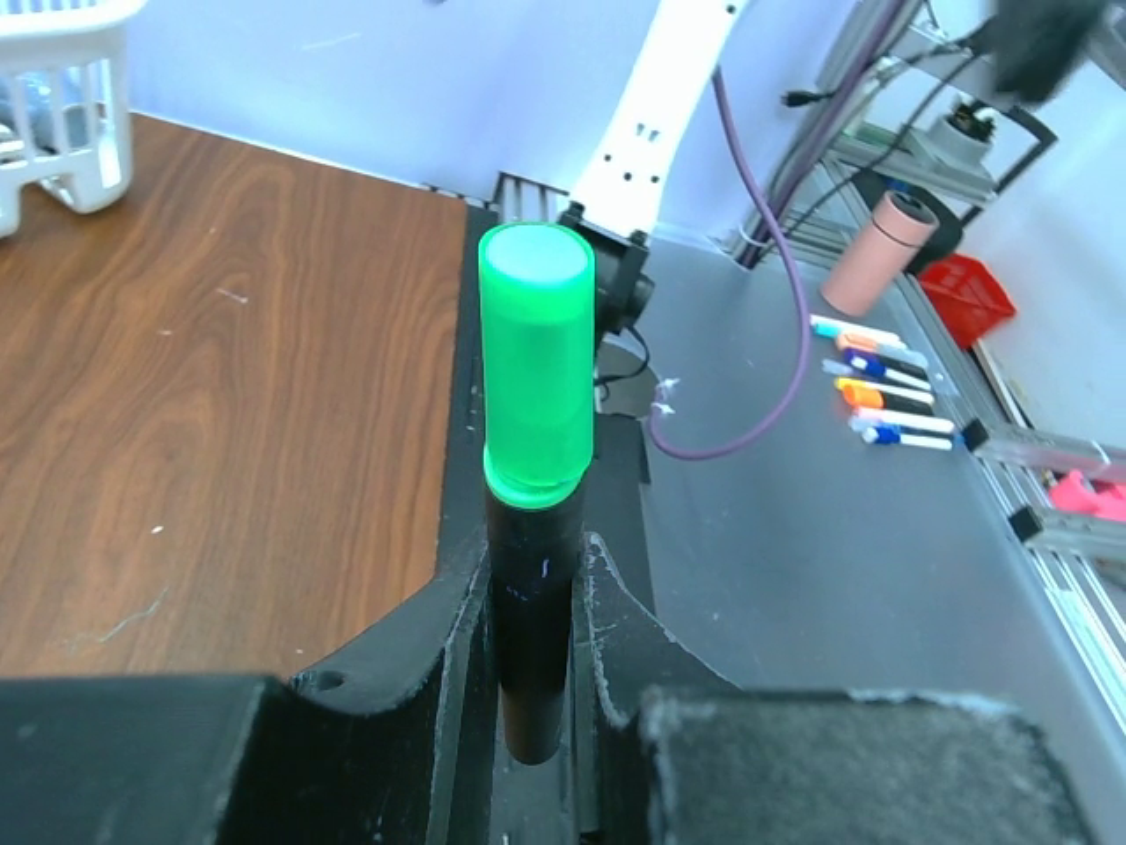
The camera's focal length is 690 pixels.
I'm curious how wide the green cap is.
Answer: Measured across, the green cap comes to 1.5 centimetres.
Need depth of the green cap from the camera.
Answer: Measured from the camera, the green cap is 8.7 centimetres away.
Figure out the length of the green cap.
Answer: The true length of the green cap, not its pixel size, is 4.0 centimetres.
